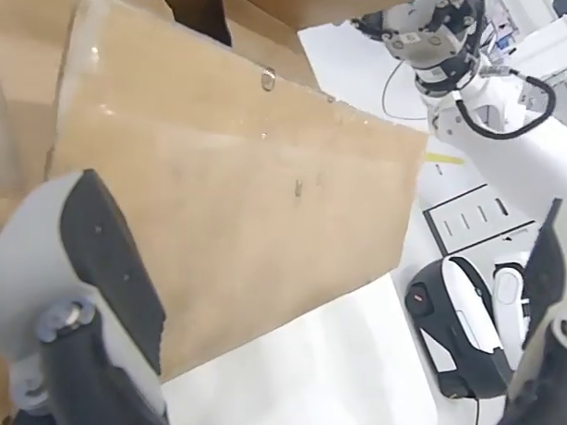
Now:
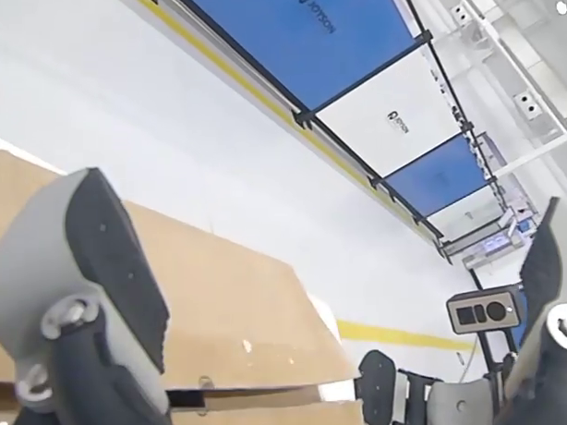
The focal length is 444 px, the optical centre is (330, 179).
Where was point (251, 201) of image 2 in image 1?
hidden
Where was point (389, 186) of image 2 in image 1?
hidden
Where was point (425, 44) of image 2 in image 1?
out of view
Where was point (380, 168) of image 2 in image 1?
out of view
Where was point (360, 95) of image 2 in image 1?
out of view
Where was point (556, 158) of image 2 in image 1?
out of view
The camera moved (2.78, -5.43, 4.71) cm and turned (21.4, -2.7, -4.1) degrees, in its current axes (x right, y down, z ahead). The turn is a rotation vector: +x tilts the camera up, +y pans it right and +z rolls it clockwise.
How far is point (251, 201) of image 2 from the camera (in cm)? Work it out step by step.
Match in image 1: hidden, so can't triangulate
Depth by eye ≈ 211.6 cm
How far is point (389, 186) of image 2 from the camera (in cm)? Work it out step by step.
Match in image 1: hidden, so can't triangulate
Depth by eye ≈ 441.5 cm
